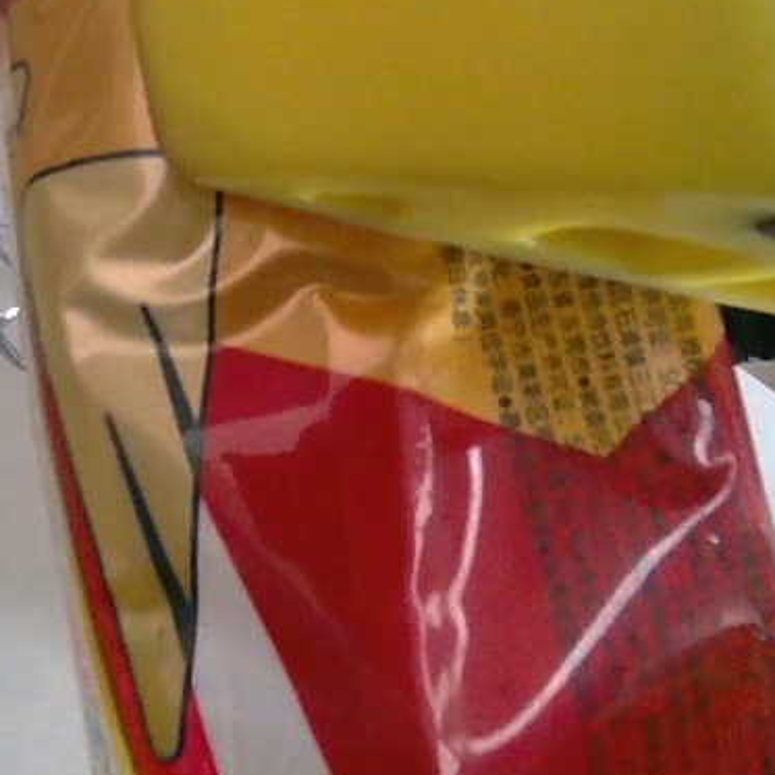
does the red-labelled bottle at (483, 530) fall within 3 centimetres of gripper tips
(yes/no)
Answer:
No
